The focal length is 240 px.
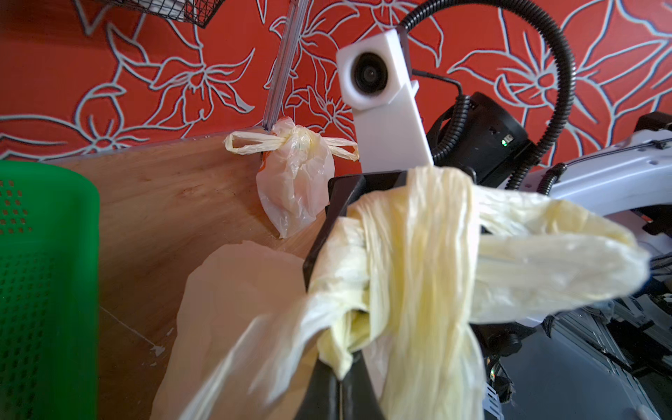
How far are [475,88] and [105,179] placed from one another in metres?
0.780

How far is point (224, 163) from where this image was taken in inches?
22.65

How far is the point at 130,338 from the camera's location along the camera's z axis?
0.901ft

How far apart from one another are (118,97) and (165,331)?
1.388ft

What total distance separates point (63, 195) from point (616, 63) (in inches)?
35.35

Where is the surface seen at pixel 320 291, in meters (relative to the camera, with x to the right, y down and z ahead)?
(-0.007, 0.030, 0.086)

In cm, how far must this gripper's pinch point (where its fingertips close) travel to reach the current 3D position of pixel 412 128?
11.6

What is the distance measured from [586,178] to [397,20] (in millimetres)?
557

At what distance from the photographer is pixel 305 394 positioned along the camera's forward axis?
0.064 meters

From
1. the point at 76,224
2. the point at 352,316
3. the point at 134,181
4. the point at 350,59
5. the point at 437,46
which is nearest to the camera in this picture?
the point at 352,316

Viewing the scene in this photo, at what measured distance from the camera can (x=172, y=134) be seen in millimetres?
576

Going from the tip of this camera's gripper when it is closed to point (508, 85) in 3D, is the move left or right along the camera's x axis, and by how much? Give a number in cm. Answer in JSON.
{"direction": "right", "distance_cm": 38.1}

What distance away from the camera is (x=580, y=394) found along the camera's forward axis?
20.01 inches

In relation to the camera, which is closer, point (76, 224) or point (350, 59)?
point (350, 59)

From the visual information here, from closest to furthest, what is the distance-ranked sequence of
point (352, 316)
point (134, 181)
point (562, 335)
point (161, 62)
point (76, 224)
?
point (352, 316), point (76, 224), point (134, 181), point (161, 62), point (562, 335)

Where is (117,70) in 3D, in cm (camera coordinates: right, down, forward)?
(-40.2, -22.3, 42.3)

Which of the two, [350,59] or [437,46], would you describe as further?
[437,46]

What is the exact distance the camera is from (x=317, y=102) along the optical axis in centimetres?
75.7

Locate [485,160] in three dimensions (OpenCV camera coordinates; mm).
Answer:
(117, -32, 189)

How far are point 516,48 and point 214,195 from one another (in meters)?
0.706

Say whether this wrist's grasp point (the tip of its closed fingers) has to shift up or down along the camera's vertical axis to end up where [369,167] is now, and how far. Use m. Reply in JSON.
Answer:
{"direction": "up", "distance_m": 0.074}

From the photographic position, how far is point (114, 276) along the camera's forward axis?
1.028ft

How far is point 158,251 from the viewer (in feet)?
1.180

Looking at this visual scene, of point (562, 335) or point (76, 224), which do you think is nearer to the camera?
point (76, 224)

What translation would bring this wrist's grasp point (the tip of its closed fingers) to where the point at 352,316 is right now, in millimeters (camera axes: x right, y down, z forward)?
(5, -10, -6)

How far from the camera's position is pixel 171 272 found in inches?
13.63

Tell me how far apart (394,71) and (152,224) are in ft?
1.428
